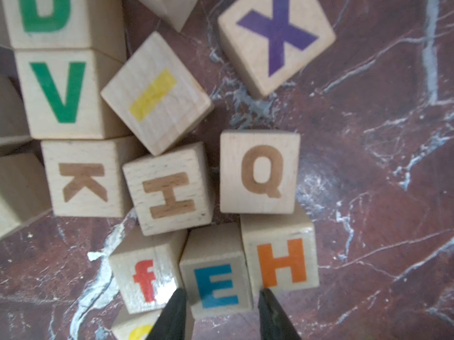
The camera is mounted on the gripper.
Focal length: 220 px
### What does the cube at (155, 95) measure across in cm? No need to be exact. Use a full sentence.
A gripper closing on the cube at (155, 95) needs an opening of about 3cm.

